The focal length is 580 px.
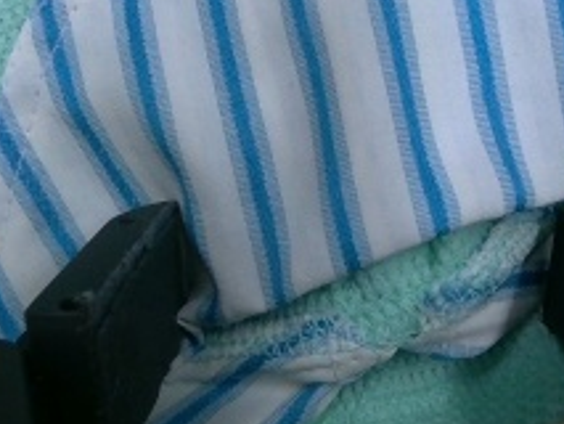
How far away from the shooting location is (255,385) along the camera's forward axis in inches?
3.52

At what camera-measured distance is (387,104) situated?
84 mm

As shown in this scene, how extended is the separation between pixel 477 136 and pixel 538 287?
0.027 m

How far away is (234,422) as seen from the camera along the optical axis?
0.087 m

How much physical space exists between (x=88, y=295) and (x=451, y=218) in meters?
0.048

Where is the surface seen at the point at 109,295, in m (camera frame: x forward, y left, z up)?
(0.066, 0.019, -0.009)

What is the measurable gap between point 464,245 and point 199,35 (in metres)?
0.052

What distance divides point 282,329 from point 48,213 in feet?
0.132

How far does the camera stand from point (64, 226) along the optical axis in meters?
0.090

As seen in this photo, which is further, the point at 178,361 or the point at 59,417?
the point at 178,361

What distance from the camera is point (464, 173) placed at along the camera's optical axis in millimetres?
77

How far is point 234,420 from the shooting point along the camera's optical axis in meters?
0.087

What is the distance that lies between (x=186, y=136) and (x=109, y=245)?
22 millimetres

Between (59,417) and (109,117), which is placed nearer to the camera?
(59,417)

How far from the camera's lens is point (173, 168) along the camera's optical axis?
8.6 cm

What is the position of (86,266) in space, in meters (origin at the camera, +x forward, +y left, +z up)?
(0.071, 0.024, -0.007)

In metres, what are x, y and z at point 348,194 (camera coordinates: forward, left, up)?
(0.087, -0.010, 0.003)

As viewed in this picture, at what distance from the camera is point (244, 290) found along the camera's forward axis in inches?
3.44

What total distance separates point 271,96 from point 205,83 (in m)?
0.010

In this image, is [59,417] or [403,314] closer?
[59,417]

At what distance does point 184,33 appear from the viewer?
0.279ft
